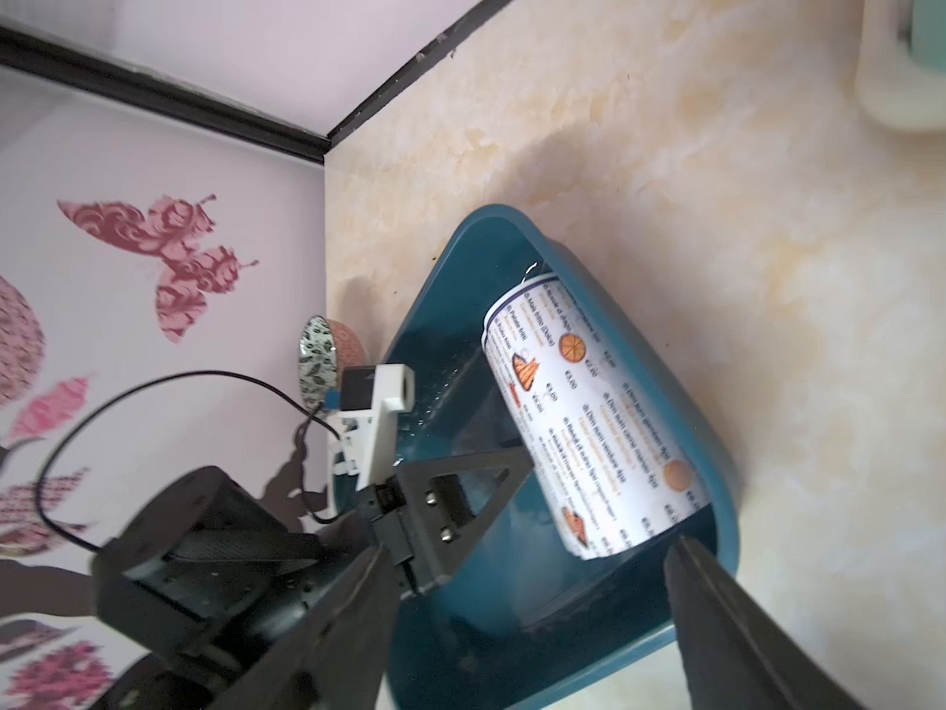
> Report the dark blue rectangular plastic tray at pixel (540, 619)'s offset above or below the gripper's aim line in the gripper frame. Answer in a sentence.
In the gripper frame, the vertical correction needed to align with the dark blue rectangular plastic tray at pixel (540, 619) is 23 centimeters down.
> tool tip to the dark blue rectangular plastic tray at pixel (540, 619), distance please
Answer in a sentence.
The gap between the jaw tips and the dark blue rectangular plastic tray is about 26 centimeters.
